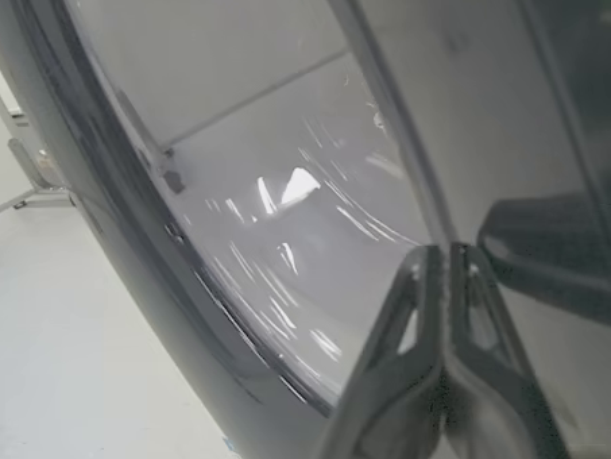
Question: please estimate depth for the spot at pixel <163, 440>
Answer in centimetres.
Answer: 99.0

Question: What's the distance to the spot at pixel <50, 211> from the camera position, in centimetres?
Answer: 224.0

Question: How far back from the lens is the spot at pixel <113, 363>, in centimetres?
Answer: 123.4

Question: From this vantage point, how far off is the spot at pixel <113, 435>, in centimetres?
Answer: 104.3

